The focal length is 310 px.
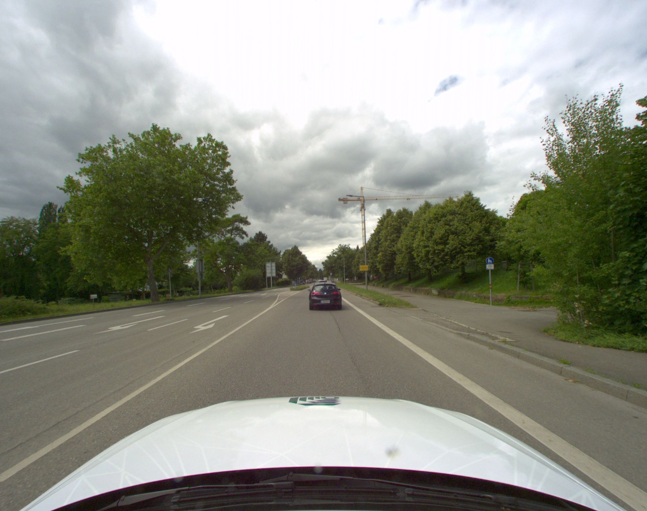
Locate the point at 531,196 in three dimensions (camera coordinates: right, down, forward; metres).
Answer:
(6.36, -1.75, 9.96)

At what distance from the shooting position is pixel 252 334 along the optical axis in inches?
345

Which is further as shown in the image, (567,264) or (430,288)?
(430,288)

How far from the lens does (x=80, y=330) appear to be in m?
9.98

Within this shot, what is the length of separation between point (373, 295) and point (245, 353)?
17168mm

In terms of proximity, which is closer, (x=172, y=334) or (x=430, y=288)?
(x=172, y=334)

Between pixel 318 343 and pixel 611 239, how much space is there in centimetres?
794

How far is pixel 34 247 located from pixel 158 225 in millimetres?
81902

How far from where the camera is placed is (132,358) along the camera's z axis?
19.8 feet

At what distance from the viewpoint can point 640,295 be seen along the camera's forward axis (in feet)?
20.1

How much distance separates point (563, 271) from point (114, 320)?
16.1 metres

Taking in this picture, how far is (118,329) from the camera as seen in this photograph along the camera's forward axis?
10178 mm

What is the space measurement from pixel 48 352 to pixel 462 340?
9815 millimetres

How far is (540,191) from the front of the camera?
28.4ft

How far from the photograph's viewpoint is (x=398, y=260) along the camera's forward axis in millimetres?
37530

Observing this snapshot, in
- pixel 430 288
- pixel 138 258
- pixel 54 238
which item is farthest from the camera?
pixel 54 238

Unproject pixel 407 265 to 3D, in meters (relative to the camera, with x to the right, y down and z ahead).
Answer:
(9.60, 1.21, 36.22)

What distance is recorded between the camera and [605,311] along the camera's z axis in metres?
7.41

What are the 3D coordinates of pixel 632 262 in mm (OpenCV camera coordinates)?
(6174, 168, 6485)

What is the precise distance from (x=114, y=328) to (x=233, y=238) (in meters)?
31.5

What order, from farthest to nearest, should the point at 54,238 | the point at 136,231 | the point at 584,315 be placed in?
the point at 54,238, the point at 136,231, the point at 584,315

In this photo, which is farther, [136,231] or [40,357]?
[136,231]

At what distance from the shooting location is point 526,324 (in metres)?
10.9
